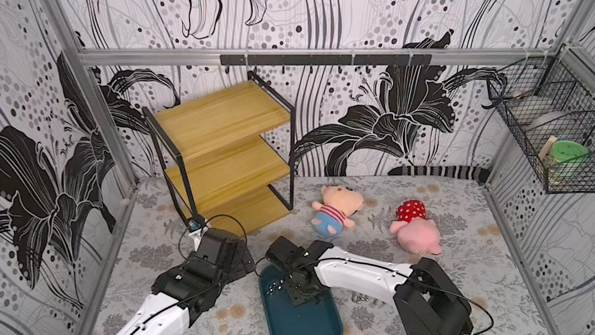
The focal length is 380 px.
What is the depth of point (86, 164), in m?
1.024
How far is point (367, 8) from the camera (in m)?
0.870
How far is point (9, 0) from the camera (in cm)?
73.1
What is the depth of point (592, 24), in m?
0.856
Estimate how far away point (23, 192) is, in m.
0.775
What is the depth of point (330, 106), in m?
1.078
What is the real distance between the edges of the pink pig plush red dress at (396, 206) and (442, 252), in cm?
18.5
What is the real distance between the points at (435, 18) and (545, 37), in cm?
28.9
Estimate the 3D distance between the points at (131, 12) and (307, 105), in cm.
49.0
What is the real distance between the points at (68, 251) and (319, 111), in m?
0.762
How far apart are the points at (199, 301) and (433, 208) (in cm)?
83.5
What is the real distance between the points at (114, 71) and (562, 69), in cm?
111.4
